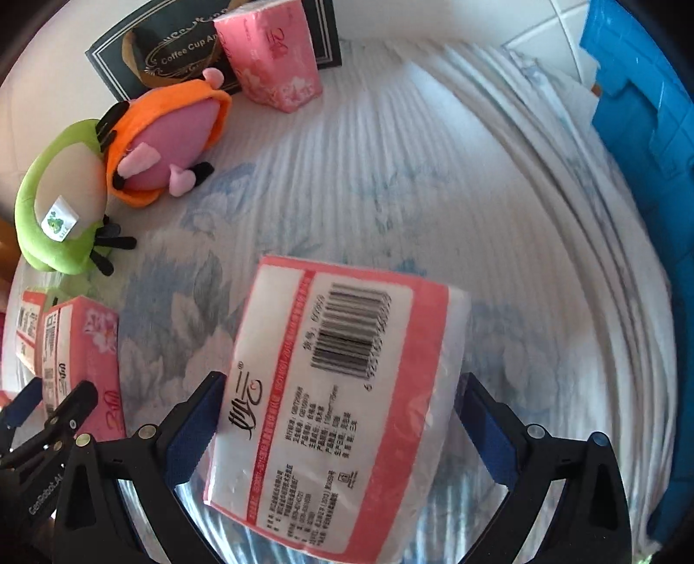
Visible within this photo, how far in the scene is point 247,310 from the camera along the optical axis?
9.5 cm

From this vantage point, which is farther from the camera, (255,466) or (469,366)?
(469,366)

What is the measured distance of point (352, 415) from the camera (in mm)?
77

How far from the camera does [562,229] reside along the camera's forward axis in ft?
0.43

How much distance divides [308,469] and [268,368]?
0.04 meters

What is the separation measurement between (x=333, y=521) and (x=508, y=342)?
0.395ft

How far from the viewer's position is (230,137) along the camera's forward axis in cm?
20.1

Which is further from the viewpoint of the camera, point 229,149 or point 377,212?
point 229,149

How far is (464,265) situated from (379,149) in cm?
10.4

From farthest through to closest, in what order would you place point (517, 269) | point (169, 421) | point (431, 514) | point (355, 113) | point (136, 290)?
point (355, 113) → point (136, 290) → point (517, 269) → point (431, 514) → point (169, 421)

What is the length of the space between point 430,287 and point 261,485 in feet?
0.30

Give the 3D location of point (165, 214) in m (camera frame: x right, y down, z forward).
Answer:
(-0.148, -0.068, 0.181)

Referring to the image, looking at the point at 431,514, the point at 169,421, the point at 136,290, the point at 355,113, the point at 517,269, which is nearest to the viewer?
the point at 169,421

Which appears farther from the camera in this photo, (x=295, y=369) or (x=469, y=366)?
(x=469, y=366)

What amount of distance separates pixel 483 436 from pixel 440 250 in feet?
0.34

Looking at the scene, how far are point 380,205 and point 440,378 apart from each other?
0.12 m

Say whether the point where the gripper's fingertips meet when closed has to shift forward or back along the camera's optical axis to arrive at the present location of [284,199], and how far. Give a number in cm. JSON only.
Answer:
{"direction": "forward", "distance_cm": 3.9}

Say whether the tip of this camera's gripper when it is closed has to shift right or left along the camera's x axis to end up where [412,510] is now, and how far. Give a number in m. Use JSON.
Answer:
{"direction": "right", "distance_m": 0.022}

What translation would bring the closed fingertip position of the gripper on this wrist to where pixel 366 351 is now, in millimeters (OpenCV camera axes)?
(6, -19, -46)

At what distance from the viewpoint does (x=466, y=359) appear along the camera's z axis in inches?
4.94

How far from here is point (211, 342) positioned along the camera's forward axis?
0.14m

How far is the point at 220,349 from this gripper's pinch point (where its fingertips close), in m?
0.07

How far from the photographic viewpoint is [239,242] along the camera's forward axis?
6.36 inches

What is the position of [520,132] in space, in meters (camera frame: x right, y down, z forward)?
(0.156, -0.143, 0.163)

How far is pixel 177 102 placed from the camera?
0.12 metres

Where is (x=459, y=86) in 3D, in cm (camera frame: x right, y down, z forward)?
(11.8, -21.1, 18.9)

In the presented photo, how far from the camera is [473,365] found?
124 millimetres
